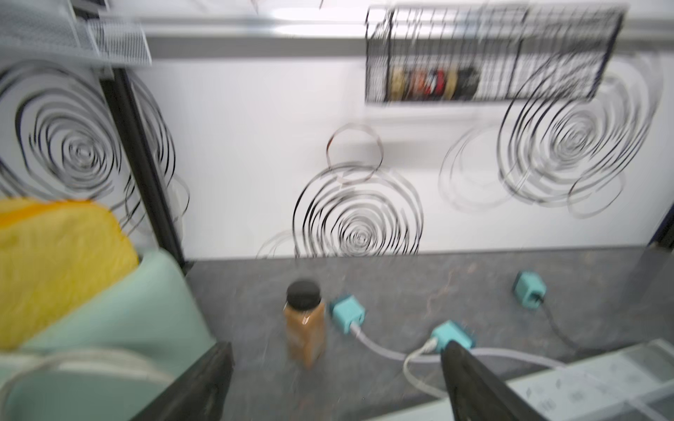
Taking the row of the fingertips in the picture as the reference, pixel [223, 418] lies below it.
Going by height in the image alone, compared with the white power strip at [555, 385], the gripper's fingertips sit higher.
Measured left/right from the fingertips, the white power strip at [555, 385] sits 25.4 cm to the right.
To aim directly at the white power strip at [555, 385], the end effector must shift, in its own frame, down.
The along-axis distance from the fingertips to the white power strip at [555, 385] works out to 9.5 cm.
